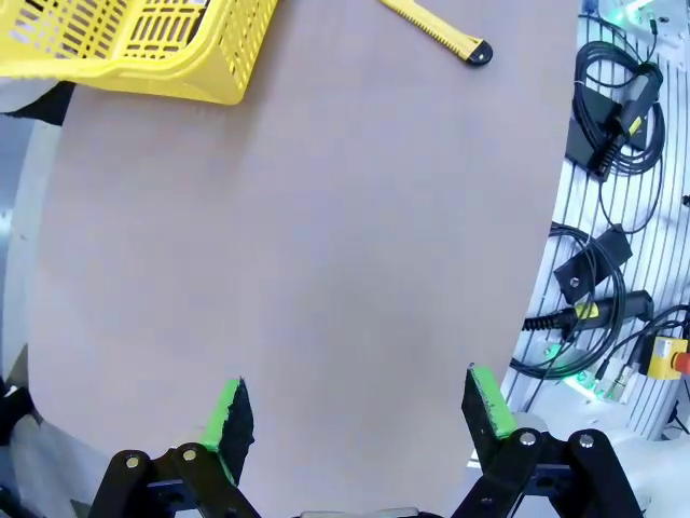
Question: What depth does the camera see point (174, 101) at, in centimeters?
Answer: 37.8

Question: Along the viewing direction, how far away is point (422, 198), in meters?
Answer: 0.386

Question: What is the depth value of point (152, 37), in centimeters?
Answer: 37.1

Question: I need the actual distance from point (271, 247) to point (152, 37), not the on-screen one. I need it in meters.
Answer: 0.297

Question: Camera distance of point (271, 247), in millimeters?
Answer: 391

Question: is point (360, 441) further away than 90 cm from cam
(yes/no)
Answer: no

